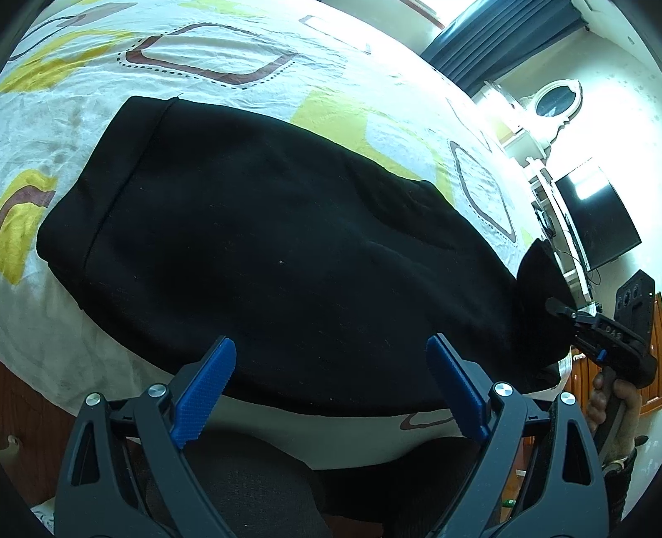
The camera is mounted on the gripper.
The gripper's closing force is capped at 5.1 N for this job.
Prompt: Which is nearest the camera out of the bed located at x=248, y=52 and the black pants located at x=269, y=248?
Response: The black pants.

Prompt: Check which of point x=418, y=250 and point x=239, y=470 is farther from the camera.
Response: Point x=418, y=250.

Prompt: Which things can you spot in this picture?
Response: Dark garment, bed, patterned sheet, curtain, screen, mirror, grippers, hand

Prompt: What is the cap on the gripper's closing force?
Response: 5.1 N

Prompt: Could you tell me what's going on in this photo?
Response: A folded dark garment lies on a bed with a patterned sheet, while a hand-held gripper reaches its right end and another gripper's blue-padded jaws show in the foreground.

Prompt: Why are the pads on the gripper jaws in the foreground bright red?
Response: They aren't red; those pads are blue.

